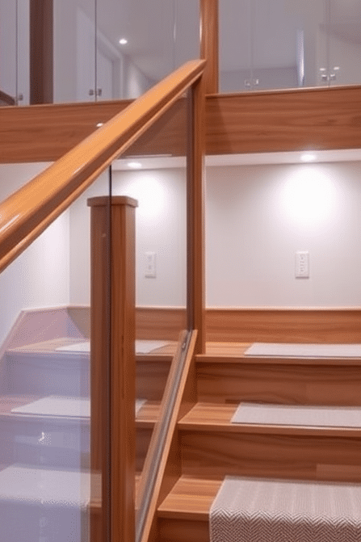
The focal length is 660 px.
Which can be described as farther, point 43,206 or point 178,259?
point 178,259

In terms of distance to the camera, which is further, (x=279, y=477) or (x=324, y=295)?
(x=324, y=295)

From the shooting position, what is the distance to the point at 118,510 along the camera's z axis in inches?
55.5

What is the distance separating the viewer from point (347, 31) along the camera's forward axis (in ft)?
10.2

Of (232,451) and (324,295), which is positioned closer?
(232,451)

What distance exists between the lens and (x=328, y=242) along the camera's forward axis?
343 cm

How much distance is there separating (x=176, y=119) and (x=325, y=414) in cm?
113

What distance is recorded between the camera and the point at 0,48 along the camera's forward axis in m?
3.49

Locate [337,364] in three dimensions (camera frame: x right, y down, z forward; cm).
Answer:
(55, 33, 228)

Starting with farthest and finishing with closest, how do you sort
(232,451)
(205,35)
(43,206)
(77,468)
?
(205,35) → (232,451) → (77,468) → (43,206)

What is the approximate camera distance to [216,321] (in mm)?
3494

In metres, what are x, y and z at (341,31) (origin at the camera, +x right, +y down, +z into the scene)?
(0.76, -1.14, 3.11)

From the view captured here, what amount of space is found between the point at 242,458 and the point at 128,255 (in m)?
0.88

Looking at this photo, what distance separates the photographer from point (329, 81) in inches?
121

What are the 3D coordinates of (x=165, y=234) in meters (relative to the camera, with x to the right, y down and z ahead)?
(-0.05, -0.11, 2.10)

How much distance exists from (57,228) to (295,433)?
1.16 metres

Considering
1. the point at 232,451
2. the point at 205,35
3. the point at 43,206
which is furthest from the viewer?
the point at 205,35

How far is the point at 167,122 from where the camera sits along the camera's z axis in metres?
2.07

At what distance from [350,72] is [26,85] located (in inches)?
64.0

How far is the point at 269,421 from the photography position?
206 centimetres

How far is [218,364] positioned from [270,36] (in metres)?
1.68

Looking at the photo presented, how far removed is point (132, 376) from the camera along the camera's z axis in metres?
1.49

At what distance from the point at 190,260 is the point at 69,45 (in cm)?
154
